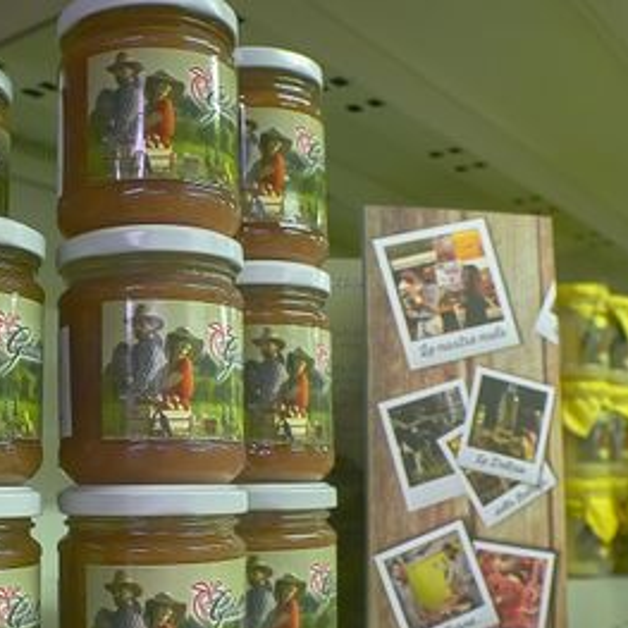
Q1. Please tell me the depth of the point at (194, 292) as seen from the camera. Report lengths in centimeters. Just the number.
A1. 59.1

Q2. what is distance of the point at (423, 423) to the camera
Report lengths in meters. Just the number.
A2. 0.739

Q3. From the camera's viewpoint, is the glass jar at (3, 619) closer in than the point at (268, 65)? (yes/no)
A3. Yes

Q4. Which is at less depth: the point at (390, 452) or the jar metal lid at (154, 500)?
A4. jar metal lid at (154, 500)

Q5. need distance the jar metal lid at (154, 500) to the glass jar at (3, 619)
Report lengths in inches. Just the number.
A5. 2.9

